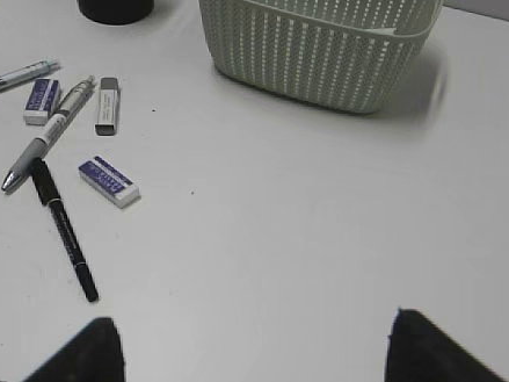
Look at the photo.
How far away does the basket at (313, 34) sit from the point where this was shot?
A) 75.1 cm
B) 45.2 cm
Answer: B) 45.2 cm
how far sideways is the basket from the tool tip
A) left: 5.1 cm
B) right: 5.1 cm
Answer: B) right: 5.1 cm
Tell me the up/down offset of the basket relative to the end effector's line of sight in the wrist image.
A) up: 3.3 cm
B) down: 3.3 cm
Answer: A) up: 3.3 cm
